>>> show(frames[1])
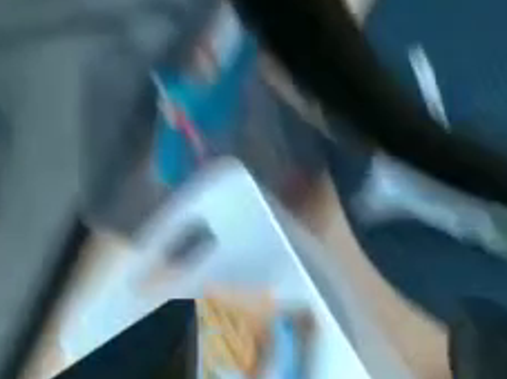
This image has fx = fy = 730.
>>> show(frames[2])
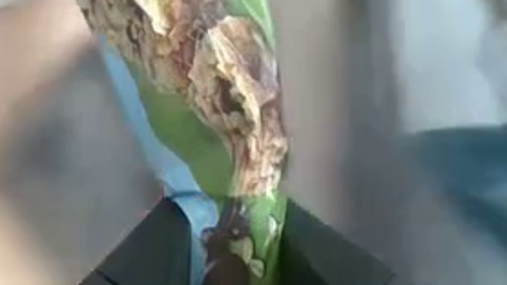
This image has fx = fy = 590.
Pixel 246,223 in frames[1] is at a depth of 364 mm.
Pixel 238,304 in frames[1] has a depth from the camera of 360 mm.
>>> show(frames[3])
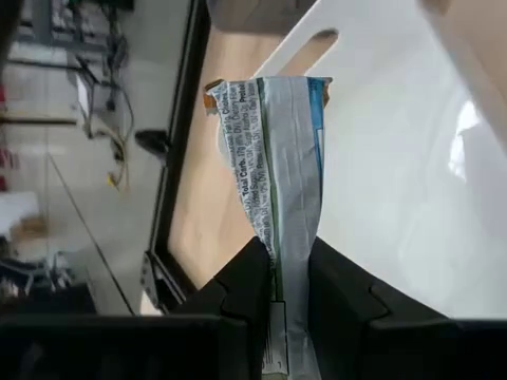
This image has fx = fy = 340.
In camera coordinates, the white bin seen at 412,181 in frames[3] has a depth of 198 mm.
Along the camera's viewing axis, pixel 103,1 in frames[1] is 2937 mm out.
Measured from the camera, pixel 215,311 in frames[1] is 364 mm away.
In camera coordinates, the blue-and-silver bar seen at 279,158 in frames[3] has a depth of 94 mm.
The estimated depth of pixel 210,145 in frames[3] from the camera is 369 mm.
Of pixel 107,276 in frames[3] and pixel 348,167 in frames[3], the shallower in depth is pixel 348,167 in frames[3].
